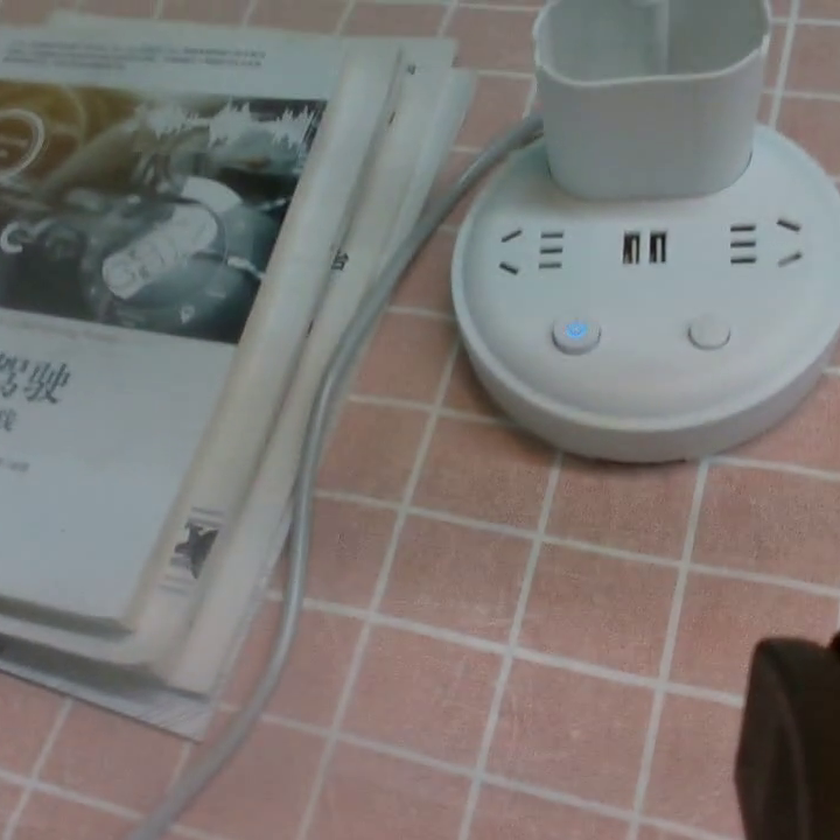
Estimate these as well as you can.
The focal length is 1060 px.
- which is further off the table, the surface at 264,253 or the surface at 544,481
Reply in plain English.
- Of the surface at 264,253 and the surface at 544,481, the surface at 264,253 is higher.
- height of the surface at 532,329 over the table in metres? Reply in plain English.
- Measured up from the table, the surface at 532,329 is at 0.032 m.
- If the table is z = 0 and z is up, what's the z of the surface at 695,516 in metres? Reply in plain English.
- Measured up from the table, the surface at 695,516 is at 0.000 m.
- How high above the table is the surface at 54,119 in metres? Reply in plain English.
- Relative to the table, the height of the surface at 54,119 is 0.044 m.
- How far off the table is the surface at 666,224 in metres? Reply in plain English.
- Measured up from the table, the surface at 666,224 is at 0.033 m.
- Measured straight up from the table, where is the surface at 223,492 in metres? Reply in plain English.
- Relative to the table, the height of the surface at 223,492 is 0.026 m.
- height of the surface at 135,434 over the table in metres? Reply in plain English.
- Measured up from the table, the surface at 135,434 is at 0.039 m.
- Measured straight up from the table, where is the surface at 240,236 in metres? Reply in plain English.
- The surface at 240,236 is 0.042 m above the table.
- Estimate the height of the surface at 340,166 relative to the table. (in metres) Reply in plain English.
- The surface at 340,166 is 0.037 m above the table.
